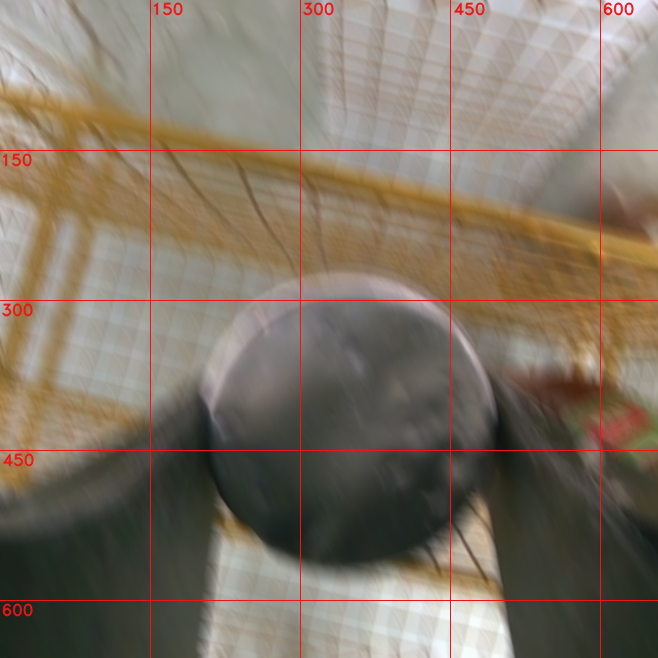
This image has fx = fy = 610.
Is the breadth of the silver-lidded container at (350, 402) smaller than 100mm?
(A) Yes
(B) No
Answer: (A) Yes
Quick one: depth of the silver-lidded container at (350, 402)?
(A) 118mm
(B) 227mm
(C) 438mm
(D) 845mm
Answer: (A) 118mm
